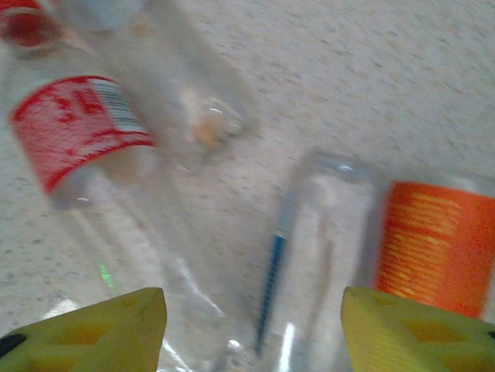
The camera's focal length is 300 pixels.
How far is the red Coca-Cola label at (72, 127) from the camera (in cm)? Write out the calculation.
Real span ~ 5.4 cm
Edges: (24, 149), (127, 103)
Span in pixels = sqrt((127 - 24)**2 + (149 - 103)**2) = 113 px
Distance from the camera = focal length * real span / span in pixels = 300 * 5.4 / 113 = 14.3 cm
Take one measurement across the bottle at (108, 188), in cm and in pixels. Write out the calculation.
Real span ~ 7.6 cm
Edges: (60, 215), (162, 159)
Span in pixels = sqrt((162 - 60)**2 + (215 - 159)**2) = 116 px
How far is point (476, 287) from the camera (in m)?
0.142
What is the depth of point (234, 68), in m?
0.205
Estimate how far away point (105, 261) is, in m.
0.194
